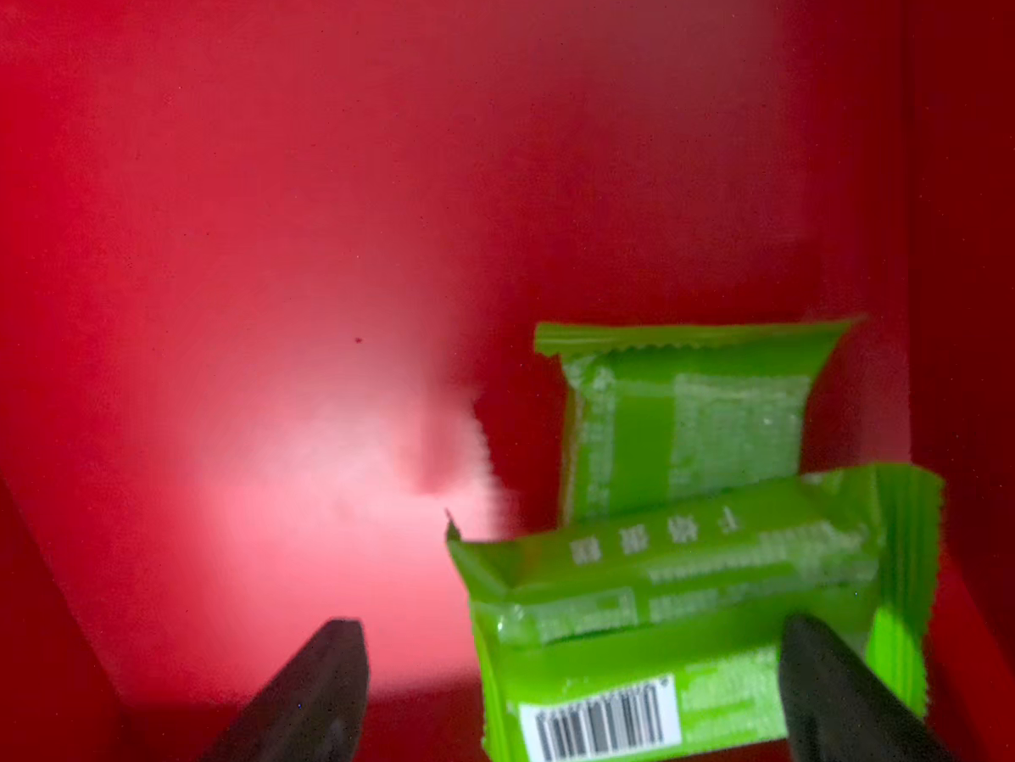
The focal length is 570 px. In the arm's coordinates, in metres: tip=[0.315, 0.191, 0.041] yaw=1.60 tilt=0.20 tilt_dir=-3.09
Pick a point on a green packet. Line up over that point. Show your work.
Green packet: pixel (630, 614)
Where the gripper would land: (571, 648)
Error right in the picture ≈ 0.009 m
Error up in the picture ≈ 0.008 m
Picture right, in the arm's axes = (cos(yaw), sin(yaw)) = (cos(1.60), sin(1.60)) = (-0.029, 1.000)
Picture up, in the arm's axes = (-sin(yaw), cos(yaw)) = (-1.000, -0.029)
Move = error right × picture right + error up × picture up = 0.009 × (-0.029, 1.000) + 0.008 × (-1.000, -0.029) = (-0.008, 0.009) m
New position = tip + move = (0.315, 0.191) + (-0.008, 0.009) = (0.307, 0.200) m
Distance to move = √((-0.008)² + 0.009²) = 0.012 m
Lined up before moving (within 0.02 m)? 0.012 < 0.02, so yes
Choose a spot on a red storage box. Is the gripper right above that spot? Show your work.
Red storage box: pixel (240, 109)
Where the gripper would land: (571, 648)
Error right in the picture ≈ -0.058 m
Error up in the picture ≈ 0.080 m
Picture right, in the arm's axes = (cos(yaw), sin(yaw)) = (cos(1.60), sin(1.60)) = (-0.029, 1.000)
Picture up, in the arm's axes = (-sin(yaw), cos(yaw)) = (-1.000, -0.029)
Move = error right × picture right + error up × picture up = -0.058 × (-0.029, 1.000) + 0.080 × (-1.000, -0.029) = (-0.078, -0.060) m
New position = tip + move = (0.315, 0.191) + (-0.078, -0.060) = (0.237, 0.131) m
Distance to move = √((-0.078)² + (-0.060)²) = 0.098 m
Lined up (within 0.02 m)? 0.098 ≥ 0.02, so no
